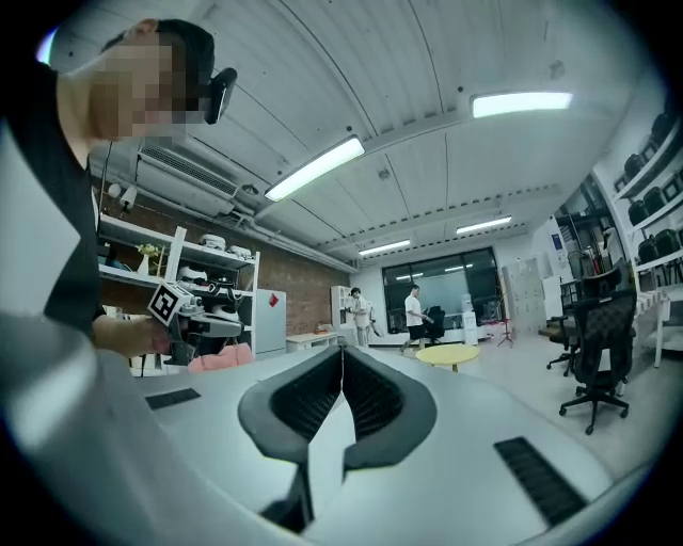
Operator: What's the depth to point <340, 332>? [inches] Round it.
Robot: 163
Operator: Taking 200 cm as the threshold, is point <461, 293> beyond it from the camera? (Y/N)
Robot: Y
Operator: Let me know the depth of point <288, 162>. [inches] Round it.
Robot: 69
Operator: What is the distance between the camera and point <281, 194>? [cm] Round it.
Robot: 175
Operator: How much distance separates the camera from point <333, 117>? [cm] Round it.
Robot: 124
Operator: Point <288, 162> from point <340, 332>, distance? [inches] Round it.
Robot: 154
